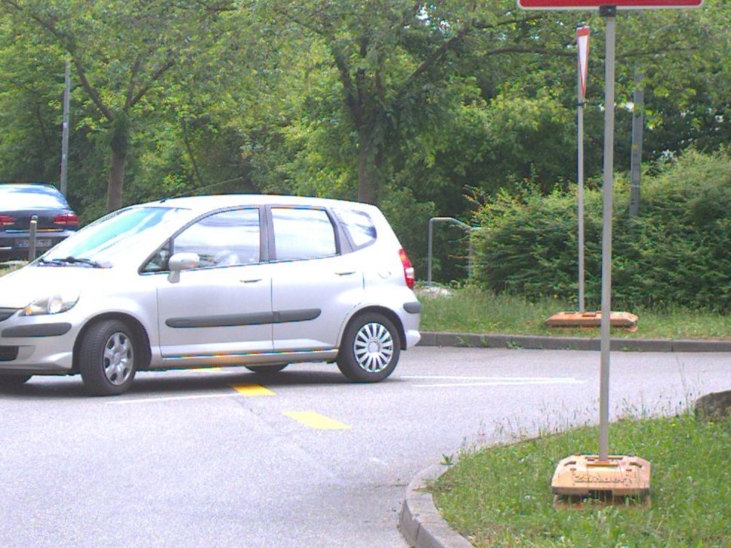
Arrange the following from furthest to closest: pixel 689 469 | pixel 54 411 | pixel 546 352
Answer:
1. pixel 546 352
2. pixel 54 411
3. pixel 689 469

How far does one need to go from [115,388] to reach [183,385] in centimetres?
65

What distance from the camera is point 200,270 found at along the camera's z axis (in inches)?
783

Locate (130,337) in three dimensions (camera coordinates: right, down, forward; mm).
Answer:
(-1764, 472, 19353)

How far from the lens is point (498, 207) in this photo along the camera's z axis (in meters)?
37.1

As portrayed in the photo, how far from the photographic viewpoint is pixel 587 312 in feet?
91.5

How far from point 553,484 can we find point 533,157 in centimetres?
2444

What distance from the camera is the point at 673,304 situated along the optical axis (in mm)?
29840

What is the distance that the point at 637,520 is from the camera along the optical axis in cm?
1059

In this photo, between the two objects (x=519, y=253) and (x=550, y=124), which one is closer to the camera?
(x=519, y=253)

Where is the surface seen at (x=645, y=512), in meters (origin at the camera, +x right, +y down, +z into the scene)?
(1.19, 1.01, 11.14)

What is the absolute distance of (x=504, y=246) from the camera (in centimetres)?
3163

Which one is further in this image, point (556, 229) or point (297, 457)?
point (556, 229)

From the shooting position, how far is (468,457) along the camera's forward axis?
15108mm

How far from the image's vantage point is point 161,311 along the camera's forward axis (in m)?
19.6

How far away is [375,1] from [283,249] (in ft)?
19.1

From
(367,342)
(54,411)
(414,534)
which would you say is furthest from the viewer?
(367,342)

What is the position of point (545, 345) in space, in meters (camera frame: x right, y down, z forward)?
(1.73, 0.68, 25.07)

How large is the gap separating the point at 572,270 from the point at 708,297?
1.96 meters

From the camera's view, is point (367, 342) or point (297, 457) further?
point (367, 342)

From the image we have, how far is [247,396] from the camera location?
1957 cm

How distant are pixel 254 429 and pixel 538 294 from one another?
14740 millimetres

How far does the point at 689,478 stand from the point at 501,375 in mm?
9183
